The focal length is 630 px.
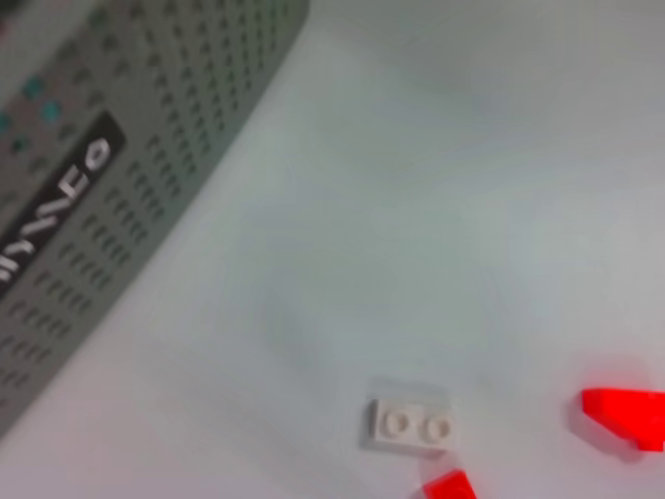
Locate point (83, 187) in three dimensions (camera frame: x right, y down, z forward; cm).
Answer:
(-6.2, -1.7, 16.4)

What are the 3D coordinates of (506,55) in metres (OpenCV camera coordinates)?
(0.085, -0.093, 0.301)

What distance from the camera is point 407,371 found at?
0.840ft

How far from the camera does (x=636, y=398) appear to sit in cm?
24.8

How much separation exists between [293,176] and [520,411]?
0.135 meters

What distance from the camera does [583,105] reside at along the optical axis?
296mm

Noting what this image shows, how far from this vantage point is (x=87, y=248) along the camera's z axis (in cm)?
18.8

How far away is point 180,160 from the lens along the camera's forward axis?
21.5 cm

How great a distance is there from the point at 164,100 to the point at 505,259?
0.527 ft

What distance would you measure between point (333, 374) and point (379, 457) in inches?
1.43

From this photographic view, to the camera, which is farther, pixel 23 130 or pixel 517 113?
pixel 517 113

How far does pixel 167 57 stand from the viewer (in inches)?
6.58

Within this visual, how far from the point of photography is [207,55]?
192 millimetres

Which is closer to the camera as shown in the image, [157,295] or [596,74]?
[157,295]

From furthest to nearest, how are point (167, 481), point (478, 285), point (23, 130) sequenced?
1. point (478, 285)
2. point (167, 481)
3. point (23, 130)

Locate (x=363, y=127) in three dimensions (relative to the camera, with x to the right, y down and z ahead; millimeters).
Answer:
(17, -57, 285)

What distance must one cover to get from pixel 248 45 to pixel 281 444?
14.8 centimetres

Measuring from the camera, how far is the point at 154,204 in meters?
0.216

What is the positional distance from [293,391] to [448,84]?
15.6 cm

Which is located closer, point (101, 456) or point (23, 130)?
point (23, 130)

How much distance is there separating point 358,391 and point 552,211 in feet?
0.383

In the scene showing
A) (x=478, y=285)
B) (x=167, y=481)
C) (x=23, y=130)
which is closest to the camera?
(x=23, y=130)

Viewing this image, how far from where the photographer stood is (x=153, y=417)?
24.3 cm
